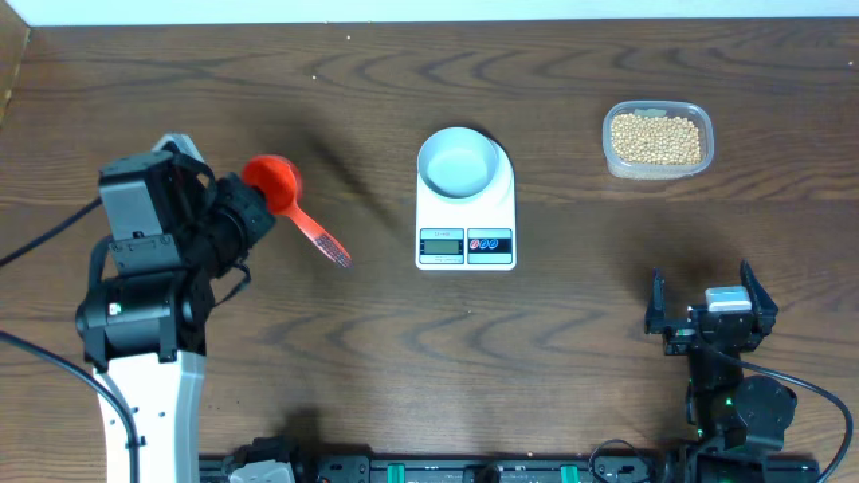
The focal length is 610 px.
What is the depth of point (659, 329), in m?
0.722
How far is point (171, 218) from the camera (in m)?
0.494
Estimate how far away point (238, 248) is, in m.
0.595
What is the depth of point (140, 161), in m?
0.499
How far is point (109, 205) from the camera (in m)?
0.463
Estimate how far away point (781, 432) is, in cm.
57.4
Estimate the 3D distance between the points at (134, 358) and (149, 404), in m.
0.034
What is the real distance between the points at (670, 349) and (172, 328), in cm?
55.4
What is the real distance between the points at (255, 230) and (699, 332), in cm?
49.4
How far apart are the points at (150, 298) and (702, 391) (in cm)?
57.1
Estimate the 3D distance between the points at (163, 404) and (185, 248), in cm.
14.6
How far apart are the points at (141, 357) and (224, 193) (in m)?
0.201
